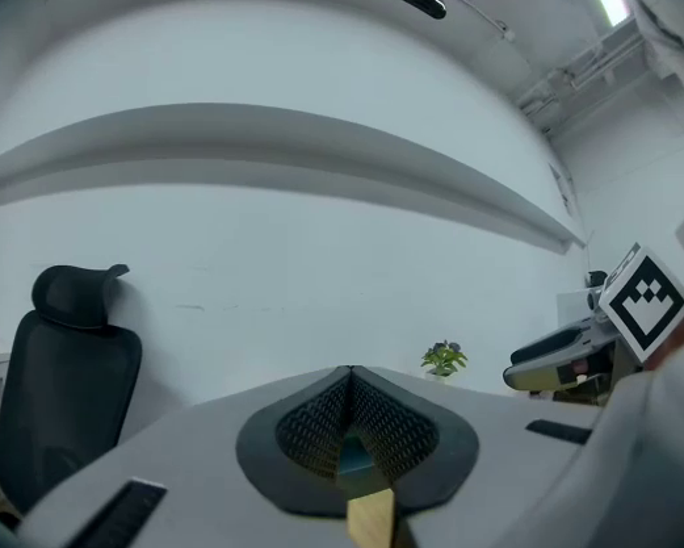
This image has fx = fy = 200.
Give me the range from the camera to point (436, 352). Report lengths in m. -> ~0.483 meters.
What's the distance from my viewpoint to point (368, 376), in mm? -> ~97 millimeters.
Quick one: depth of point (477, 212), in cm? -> ~82.7 centimeters.
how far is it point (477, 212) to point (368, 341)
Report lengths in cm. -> ~81.5 centimeters.
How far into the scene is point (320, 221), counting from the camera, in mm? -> ~575 millimeters.
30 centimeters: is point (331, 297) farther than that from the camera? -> Yes.
